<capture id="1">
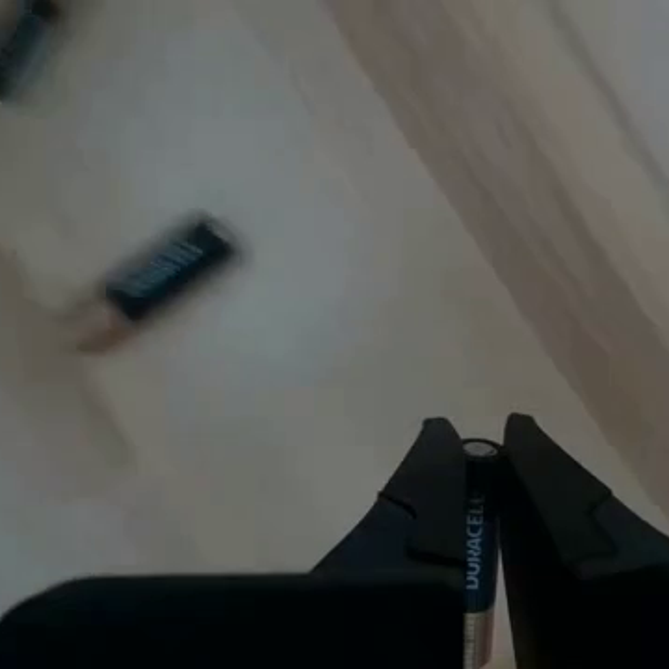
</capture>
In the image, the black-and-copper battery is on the left.
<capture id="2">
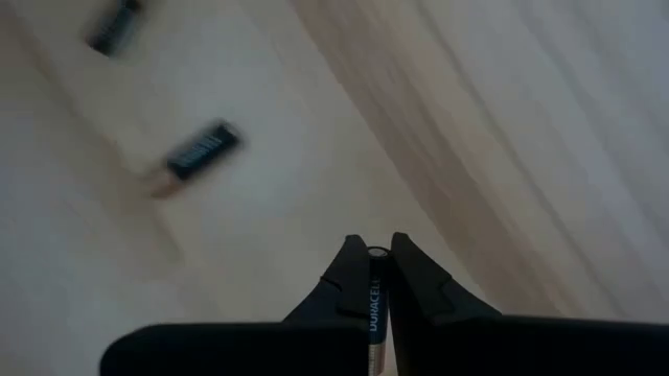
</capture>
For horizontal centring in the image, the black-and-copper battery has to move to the right.
